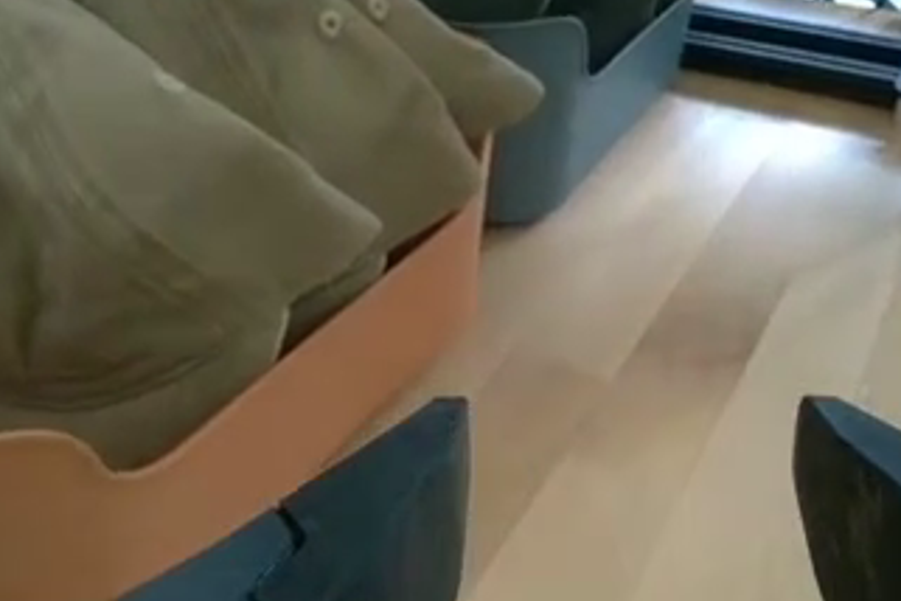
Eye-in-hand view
The left-right offset of the tan hats located at (130, 139) with respect to the end effector is 11.3 cm to the left.
From the viewpoint of this photo, the tan hats located at (130, 139) is 23.2 cm away.
In the wrist camera frame, the gripper points at the tan hats located at (130, 139) by going up.
